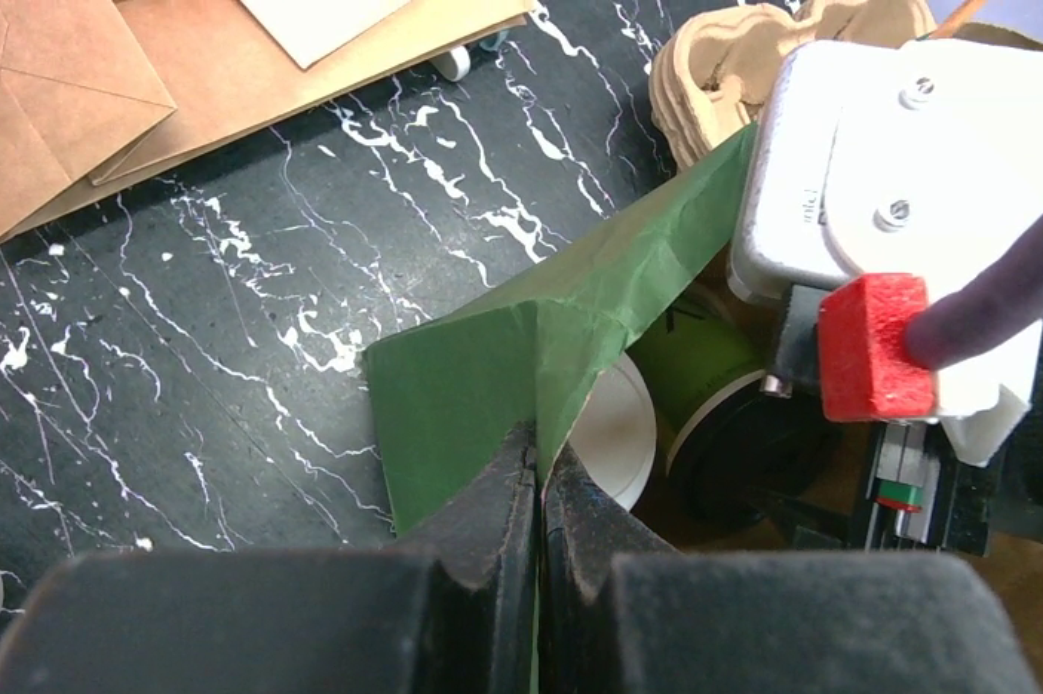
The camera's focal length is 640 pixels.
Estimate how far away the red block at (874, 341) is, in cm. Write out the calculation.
Actual span: about 1.8 cm
Edges: (870, 274), (879, 418)
Apparent span = sqrt((879 - 870)^2 + (418 - 274)^2) = 144 px
Depth = focal length * actual span / apparent span = 640 * 1.8 / 144 = 8.0 cm
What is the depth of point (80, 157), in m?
0.28
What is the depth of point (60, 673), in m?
0.03
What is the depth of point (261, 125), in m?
0.32
